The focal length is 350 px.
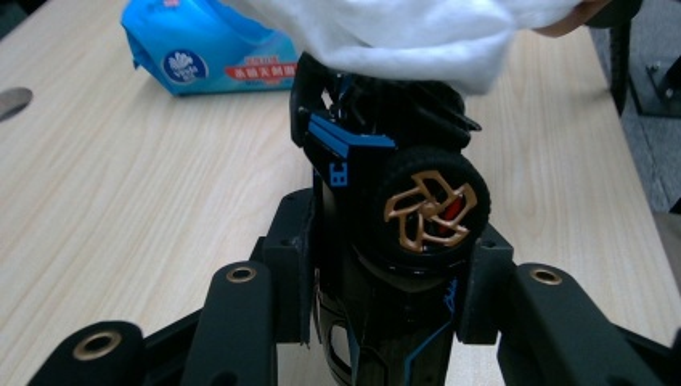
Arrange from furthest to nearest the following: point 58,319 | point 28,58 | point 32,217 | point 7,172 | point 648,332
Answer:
1. point 28,58
2. point 7,172
3. point 32,217
4. point 58,319
5. point 648,332

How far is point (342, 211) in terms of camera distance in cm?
7.7

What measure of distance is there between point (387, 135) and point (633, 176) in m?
0.23

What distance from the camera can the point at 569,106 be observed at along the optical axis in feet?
0.85

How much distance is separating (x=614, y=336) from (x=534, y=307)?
1.1 centimetres

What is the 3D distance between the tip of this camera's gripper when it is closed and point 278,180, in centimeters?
14.2

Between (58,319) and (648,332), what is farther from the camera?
(58,319)

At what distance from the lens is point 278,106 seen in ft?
0.93

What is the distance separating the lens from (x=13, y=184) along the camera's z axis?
264mm

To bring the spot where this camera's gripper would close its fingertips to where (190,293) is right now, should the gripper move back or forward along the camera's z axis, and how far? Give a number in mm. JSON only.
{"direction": "forward", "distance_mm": 91}

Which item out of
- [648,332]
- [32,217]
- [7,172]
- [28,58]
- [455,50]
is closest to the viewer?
[455,50]

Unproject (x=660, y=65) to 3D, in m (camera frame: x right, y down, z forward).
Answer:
(1.074, -0.430, 1.163)

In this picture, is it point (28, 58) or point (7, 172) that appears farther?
point (28, 58)

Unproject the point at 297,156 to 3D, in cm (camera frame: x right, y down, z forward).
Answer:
(-3.1, -2.7, 25.4)

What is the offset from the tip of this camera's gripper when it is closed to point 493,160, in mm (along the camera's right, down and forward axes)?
(96, -30, 125)

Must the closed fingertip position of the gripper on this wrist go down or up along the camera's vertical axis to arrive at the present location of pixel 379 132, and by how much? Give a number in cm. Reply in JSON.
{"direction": "up", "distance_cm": 2.0}

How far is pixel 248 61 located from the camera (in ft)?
0.87

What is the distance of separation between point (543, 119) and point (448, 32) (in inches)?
9.09

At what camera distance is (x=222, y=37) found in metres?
0.25

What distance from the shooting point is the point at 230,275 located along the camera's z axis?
7.0cm

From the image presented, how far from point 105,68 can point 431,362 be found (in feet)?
1.28

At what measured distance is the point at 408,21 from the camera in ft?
0.21

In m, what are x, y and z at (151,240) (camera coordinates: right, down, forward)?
(-0.123, 0.031, 0.227)

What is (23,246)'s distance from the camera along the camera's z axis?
0.23 meters

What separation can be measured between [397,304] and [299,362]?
122 millimetres

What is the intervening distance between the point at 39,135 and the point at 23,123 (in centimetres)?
2.9

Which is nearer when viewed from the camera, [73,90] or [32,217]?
[32,217]
